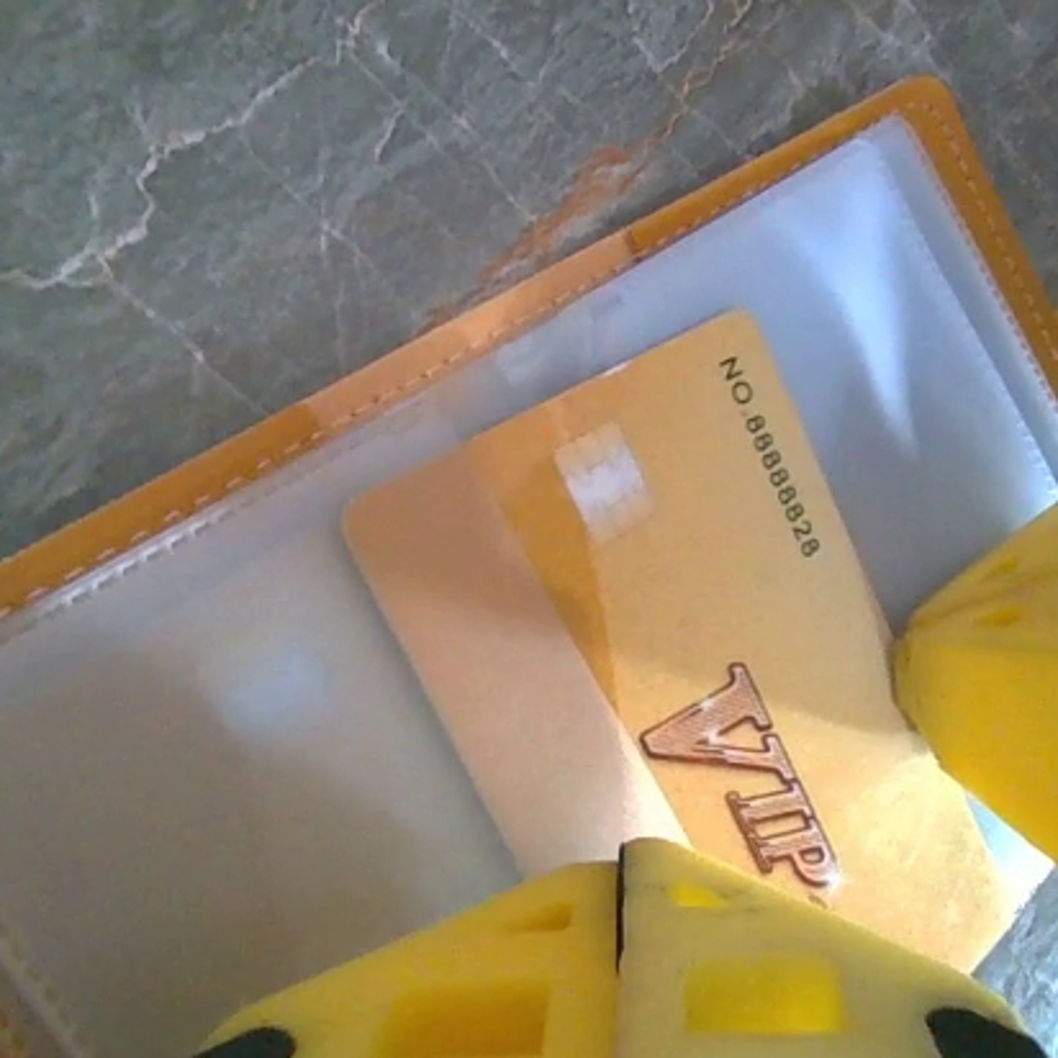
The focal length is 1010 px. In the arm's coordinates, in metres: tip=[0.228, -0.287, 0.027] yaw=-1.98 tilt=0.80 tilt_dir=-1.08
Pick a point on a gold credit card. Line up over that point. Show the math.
Gold credit card: at (622, 589)
Spot straight below the gripper: (558, 873)
Error right in the image: about 0.004 m
Error up in the image: about 0.029 m
Image right, in the arm's axes = (cos(yaw), sin(yaw)) = (cos(-1.98), sin(-1.98)) = (-0.398, -0.917)
Image up, in the arm's axes = (-sin(yaw), cos(yaw)) = (0.917, -0.398)
Move = error right * image right + error up * image up = 0.004 * (-0.398, -0.917) + 0.029 * (0.917, -0.398) = (0.025, -0.015) m
Goal = tip + move = (0.228, -0.287) + (0.025, -0.015) = (0.253, -0.302) m
Distance to move = sqrt(0.025^2 + (-0.015)^2) = 0.029 m
Lined up before the move (within 0.02 m)? 0.029 >= 0.02, so no
